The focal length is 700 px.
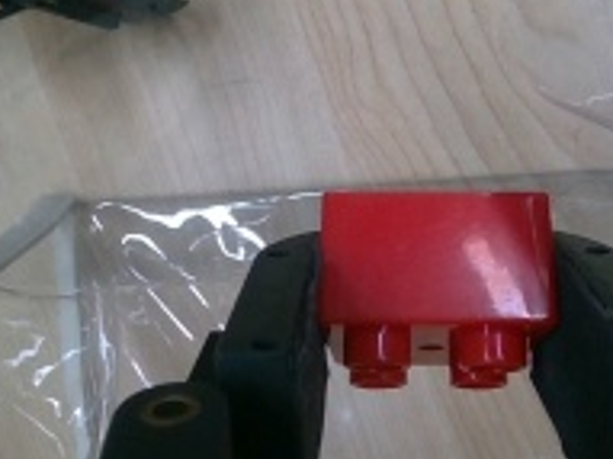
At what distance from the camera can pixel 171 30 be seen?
9.51 inches

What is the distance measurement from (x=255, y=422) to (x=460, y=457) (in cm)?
17.2

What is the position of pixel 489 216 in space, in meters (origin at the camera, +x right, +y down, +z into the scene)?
(0.025, -0.002, 0.094)

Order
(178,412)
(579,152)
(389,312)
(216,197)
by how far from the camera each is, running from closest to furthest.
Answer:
(178,412), (389,312), (579,152), (216,197)

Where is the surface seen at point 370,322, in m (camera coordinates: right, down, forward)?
(0.009, 0.012, 0.091)

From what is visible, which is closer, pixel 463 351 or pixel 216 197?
pixel 463 351

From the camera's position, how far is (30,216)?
0.251 m

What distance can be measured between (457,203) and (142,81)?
0.172m

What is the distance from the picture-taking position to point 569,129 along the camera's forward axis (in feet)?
0.716

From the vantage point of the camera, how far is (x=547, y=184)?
220 mm

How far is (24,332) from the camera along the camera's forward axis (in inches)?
9.92

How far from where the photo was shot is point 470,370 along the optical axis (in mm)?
91

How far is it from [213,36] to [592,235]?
0.142 metres

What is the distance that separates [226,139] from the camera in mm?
238

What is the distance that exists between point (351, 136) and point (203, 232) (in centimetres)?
5.9

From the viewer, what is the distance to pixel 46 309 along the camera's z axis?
25.0cm

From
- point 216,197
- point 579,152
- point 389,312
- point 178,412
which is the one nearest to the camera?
point 178,412

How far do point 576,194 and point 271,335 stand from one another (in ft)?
0.561

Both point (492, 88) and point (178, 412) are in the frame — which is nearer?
point (178, 412)

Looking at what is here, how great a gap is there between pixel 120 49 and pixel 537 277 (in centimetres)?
19.2

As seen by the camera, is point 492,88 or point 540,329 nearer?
point 540,329

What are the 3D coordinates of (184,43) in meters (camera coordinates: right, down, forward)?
(-0.040, -0.063, 0.241)

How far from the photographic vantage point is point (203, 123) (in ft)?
0.787
